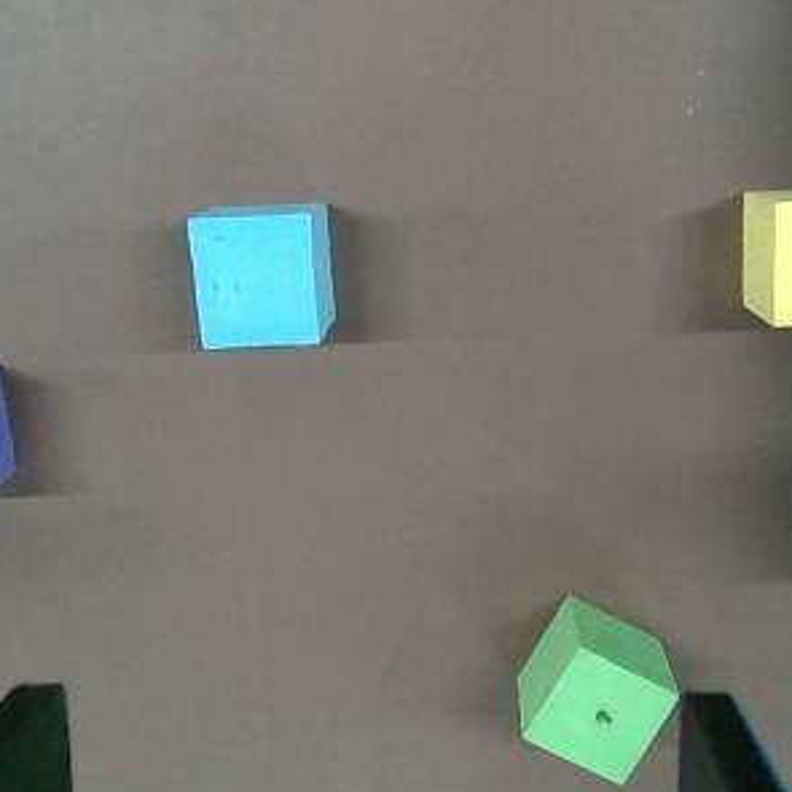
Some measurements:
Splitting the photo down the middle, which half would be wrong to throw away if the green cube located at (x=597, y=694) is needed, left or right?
Right.

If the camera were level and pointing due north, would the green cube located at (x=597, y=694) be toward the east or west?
East.

